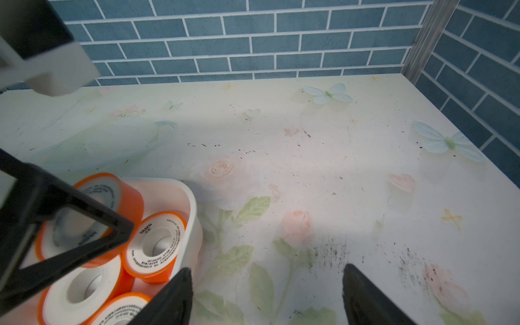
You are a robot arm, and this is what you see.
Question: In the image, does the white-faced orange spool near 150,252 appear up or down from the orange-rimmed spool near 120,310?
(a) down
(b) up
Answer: (b)

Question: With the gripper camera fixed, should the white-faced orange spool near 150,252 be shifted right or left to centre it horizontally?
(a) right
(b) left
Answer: (a)

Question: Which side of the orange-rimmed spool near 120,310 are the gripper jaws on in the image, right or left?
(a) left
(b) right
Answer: (b)

